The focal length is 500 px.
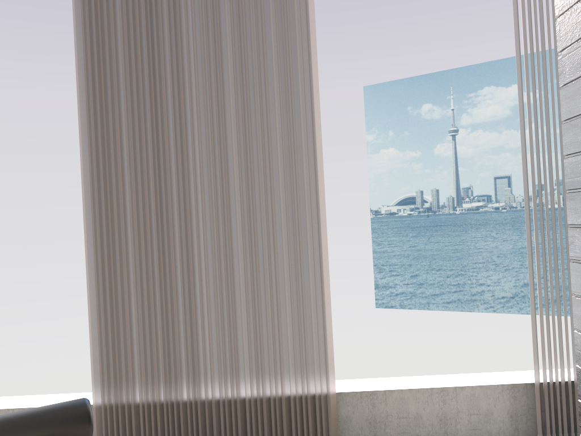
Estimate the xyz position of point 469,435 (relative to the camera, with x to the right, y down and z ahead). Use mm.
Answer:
(844, 1024, 2373)

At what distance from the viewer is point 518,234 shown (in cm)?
2873

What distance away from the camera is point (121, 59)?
236 cm

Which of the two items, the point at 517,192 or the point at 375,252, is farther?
the point at 375,252

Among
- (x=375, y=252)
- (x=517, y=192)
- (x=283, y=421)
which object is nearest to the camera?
(x=283, y=421)

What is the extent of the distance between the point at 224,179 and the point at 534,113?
146cm

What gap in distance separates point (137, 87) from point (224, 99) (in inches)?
16.1

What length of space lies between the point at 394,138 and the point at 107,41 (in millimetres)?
31256

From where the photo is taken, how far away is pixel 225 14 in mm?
2326

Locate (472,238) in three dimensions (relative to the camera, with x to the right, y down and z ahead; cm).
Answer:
(1088, 120, 3000)

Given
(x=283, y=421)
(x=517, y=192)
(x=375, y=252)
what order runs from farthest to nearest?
(x=375, y=252), (x=517, y=192), (x=283, y=421)

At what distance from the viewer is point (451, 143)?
100ft

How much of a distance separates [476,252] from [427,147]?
7.01 metres

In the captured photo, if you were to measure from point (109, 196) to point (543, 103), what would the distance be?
3025 centimetres

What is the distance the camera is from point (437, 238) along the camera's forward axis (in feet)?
102

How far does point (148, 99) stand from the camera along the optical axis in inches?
91.7

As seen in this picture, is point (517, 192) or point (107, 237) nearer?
point (107, 237)

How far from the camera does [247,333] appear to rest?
232cm

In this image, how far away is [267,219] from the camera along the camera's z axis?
7.60 feet

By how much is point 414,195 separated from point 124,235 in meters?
30.7

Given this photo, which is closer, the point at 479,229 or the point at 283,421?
the point at 283,421

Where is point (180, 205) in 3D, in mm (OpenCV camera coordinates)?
(-512, -57, 2333)

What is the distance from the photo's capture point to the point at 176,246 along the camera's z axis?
2335 mm
